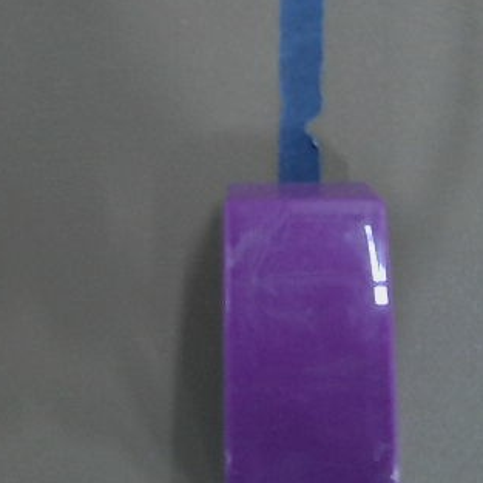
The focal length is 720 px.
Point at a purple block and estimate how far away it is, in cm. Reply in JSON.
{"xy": [307, 289], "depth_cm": 13.5}
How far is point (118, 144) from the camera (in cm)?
16.5
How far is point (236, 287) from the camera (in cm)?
13.6
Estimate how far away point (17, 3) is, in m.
0.16
